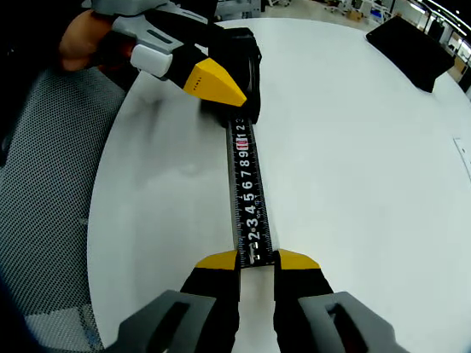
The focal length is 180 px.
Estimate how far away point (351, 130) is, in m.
0.18
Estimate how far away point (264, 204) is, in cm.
12.1
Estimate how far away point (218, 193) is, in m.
0.15
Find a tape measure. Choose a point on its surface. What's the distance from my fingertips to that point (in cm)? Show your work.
Where the fingertips would meet: at (263, 243), depth ≈ 12.5 cm
Tape measure: at (251, 222), depth ≈ 11.3 cm
Forward = object depth - fingertip depth = 11.3 - 12.5 = -1.2 cm
Right of the fingertips ≈ -0.9 cm
Down from the fingertips ≈ -2.2 cm
Straight-line distance = √(forward² + right² + down²) = √((-1.2)² + (-0.9)² + (-2.2)²) = 2.7 cm
